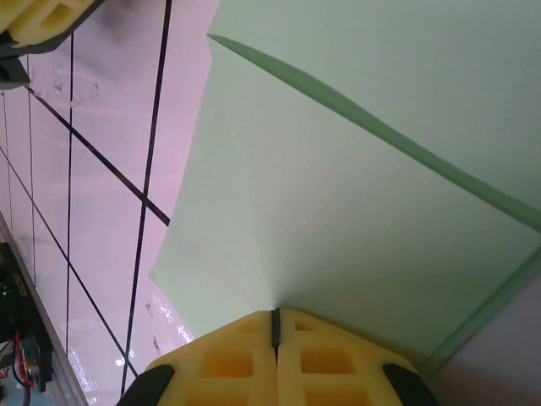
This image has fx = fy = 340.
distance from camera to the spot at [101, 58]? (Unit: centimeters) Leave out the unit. 16.2
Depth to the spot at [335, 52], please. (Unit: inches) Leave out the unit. 2.9
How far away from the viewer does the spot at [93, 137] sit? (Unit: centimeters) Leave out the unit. 18.1
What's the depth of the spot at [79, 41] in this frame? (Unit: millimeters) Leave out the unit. 178
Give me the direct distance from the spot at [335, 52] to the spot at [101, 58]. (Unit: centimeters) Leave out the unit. 13.6
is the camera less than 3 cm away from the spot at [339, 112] no
